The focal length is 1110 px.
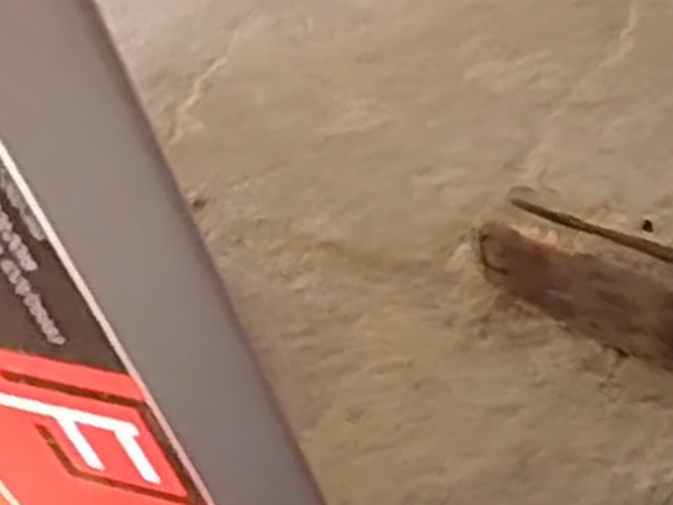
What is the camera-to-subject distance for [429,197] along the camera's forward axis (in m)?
1.258

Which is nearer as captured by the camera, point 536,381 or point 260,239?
point 536,381

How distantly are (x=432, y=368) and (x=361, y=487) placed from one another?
0.163m

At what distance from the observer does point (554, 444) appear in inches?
37.56

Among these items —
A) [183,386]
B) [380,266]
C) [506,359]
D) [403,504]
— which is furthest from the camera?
[380,266]

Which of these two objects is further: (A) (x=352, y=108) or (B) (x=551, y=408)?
(A) (x=352, y=108)

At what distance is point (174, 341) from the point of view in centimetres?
25.2

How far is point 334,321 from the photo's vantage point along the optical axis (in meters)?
1.163

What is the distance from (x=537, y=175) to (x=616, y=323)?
305 millimetres

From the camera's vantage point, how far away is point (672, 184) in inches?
48.79

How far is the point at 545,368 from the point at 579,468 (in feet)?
0.401

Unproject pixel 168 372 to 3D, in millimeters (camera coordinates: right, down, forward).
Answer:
(-36, 26, 251)

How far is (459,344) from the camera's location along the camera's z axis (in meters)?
1.090

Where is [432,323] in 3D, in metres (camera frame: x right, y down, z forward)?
(0.098, 0.072, 1.130)

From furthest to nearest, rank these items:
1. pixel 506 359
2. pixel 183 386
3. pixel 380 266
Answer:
1. pixel 380 266
2. pixel 506 359
3. pixel 183 386

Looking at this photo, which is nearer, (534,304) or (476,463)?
(476,463)

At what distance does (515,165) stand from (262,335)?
1.182ft

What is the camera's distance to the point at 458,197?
127.4 centimetres

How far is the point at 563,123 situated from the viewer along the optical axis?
1384mm

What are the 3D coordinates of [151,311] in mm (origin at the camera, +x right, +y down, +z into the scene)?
(-38, 13, 243)

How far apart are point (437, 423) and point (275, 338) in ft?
0.745

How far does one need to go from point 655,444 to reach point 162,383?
76.2 cm

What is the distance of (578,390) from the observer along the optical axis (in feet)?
3.262
